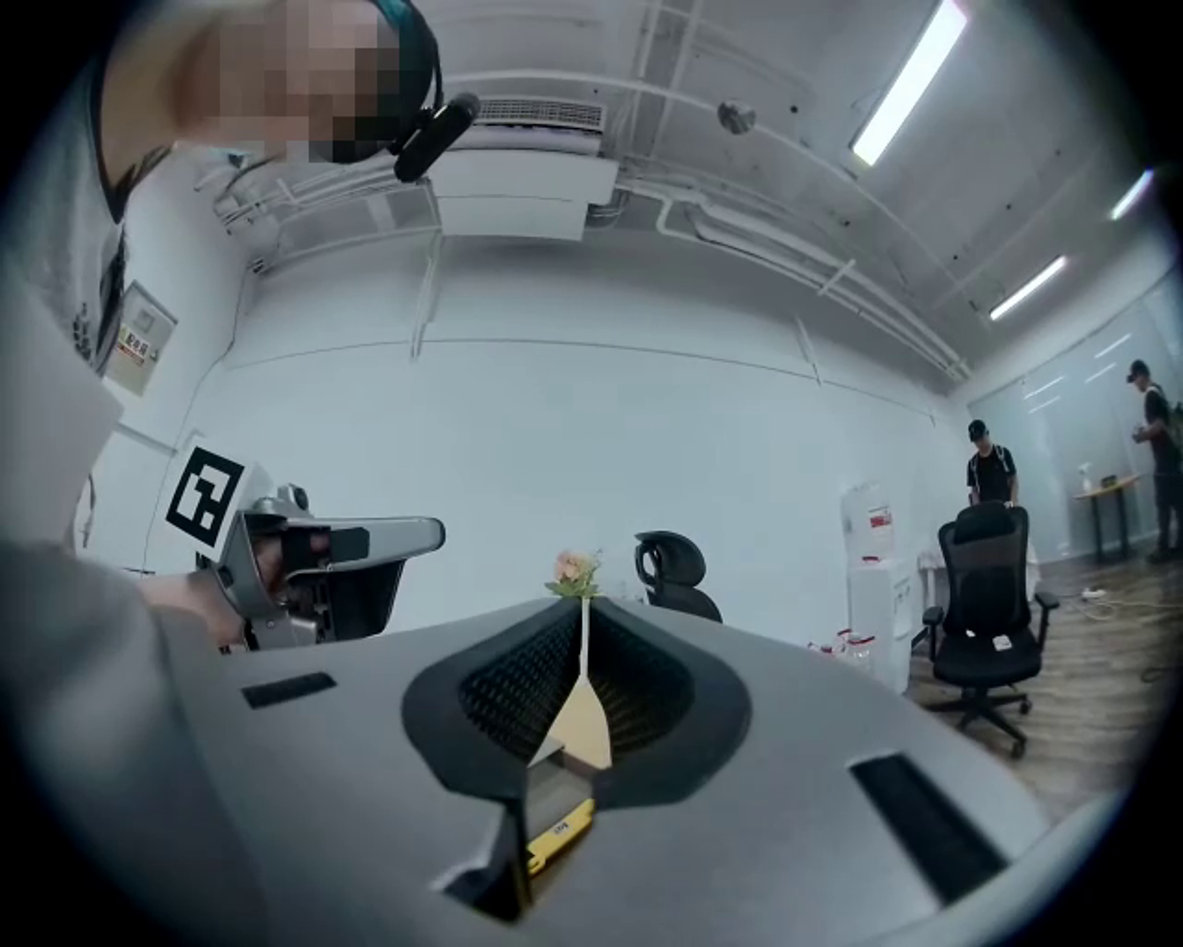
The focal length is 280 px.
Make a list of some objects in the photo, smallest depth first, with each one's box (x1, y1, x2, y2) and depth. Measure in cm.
pink flower bouquet: [545, 551, 601, 597]; 66.6 cm
black office chair: [634, 531, 723, 621]; 78.5 cm

